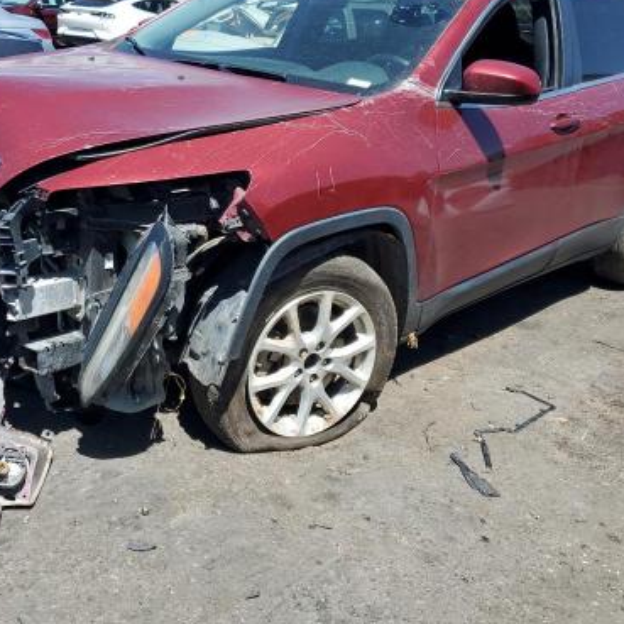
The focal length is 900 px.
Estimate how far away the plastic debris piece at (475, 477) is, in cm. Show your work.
Edge pixels: (449, 454), (498, 497)
Actual span: about 24.3 cm
Span in the image = sqrt((498 - 449)^2 + (497 - 454)^2) = 65 px
Depth = focal length * actual span / span in the image = 900 * 24.3 / 65 = 336.5 cm
